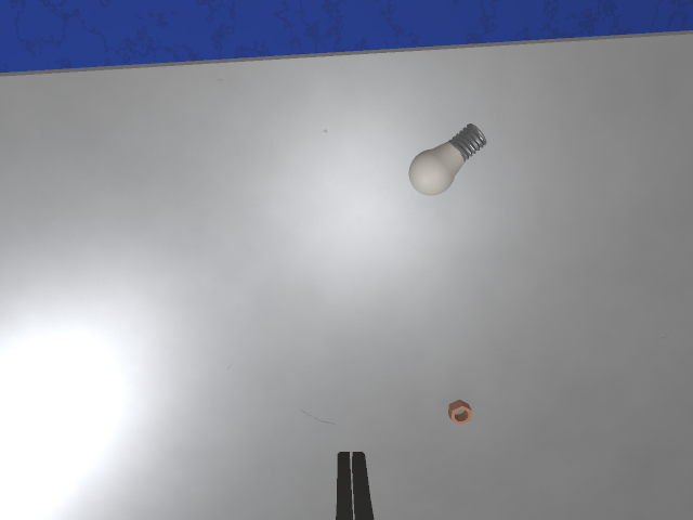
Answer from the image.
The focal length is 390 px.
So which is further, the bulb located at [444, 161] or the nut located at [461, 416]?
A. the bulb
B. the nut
B
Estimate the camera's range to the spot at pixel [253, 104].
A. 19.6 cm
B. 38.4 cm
A
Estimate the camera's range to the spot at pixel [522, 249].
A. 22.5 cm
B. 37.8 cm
A
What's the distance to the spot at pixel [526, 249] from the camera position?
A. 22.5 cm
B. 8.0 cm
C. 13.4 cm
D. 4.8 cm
A
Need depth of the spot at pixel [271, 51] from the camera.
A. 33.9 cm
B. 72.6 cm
B
